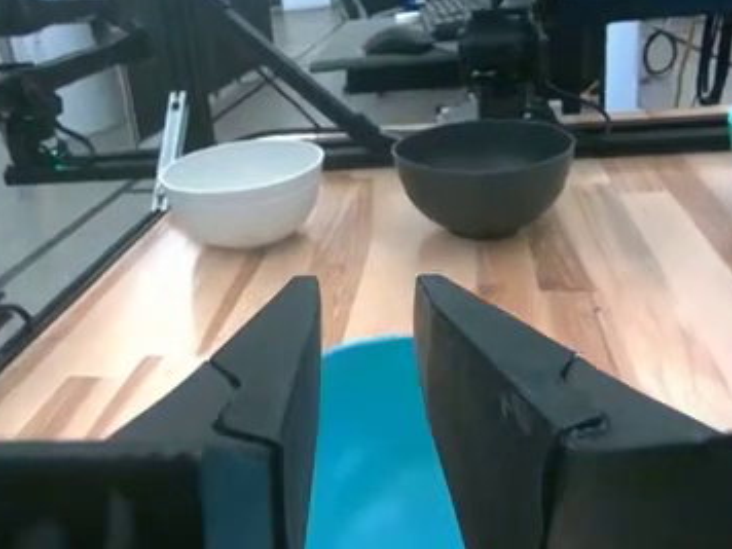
Along the direction of approach, how far does the black top bowl @ (480, 200) lie ahead of the tips?

38.4 cm.

Side offset from my fingertips to the black top bowl @ (480, 200)?

Right by 12.5 cm.

